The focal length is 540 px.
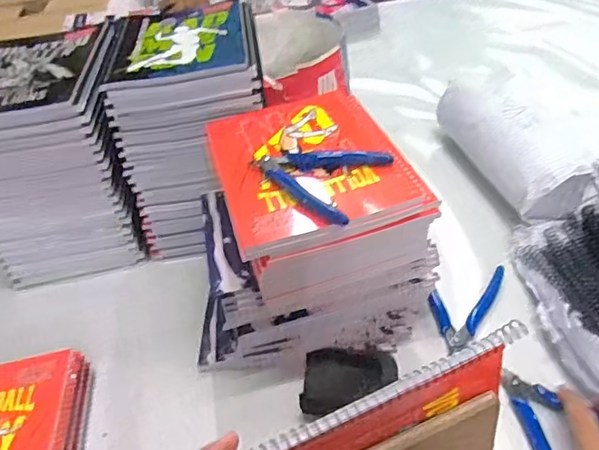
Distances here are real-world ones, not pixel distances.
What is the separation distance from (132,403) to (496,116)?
515 mm

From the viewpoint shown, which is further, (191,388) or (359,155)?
(191,388)

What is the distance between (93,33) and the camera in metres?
0.626

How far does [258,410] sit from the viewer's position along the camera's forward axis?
19.08 inches

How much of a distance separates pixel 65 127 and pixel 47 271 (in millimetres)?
194

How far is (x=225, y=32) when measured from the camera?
23.24 inches

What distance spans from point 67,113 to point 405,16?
91.4 cm

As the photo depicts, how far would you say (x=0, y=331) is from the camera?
23.26 inches

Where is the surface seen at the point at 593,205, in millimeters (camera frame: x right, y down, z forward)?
(329, -22, 589)

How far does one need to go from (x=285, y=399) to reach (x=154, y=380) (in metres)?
0.140

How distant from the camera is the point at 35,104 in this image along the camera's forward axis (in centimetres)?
52.0

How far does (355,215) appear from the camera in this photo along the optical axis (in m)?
0.418

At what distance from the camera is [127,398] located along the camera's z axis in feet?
1.722

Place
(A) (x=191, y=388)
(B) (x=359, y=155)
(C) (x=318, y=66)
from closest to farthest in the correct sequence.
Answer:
(B) (x=359, y=155), (A) (x=191, y=388), (C) (x=318, y=66)

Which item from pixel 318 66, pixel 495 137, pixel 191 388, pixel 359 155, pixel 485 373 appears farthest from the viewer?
pixel 318 66

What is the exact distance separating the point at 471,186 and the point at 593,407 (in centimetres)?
33.2

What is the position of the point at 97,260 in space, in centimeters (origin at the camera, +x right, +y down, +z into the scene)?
(-23.6, 4.2, 63.7)

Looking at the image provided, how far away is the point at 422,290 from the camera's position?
0.528 meters

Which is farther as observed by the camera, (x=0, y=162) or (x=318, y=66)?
(x=318, y=66)

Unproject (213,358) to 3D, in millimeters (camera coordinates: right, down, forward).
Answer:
(-85, 132, 532)

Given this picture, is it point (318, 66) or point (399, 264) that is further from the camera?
point (318, 66)

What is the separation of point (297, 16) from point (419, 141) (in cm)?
27.5

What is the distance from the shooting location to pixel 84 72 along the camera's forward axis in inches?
21.56
